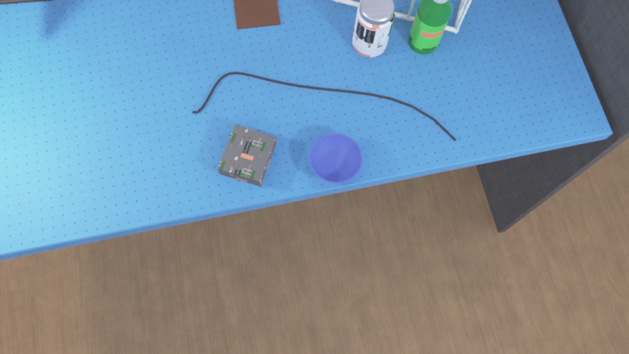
[request] Next: point column 337, row 310 or the jar located at column 373, row 27, which is closer to the camera? Answer in a sentence.
[reply] It's the jar located at column 373, row 27.
[request] Next: point column 361, row 190 or the bowl located at column 335, row 158, which is closer to the camera? Answer in a sentence.
[reply] It's the bowl located at column 335, row 158.
[request] the depth at the box located at column 247, row 155? Answer in a sentence.
[reply] That's 1002 millimetres.
[request] How far into the scene is point column 402, row 127, counting from the camera? Tell me briefly.
[reply] Roughly 1060 millimetres.
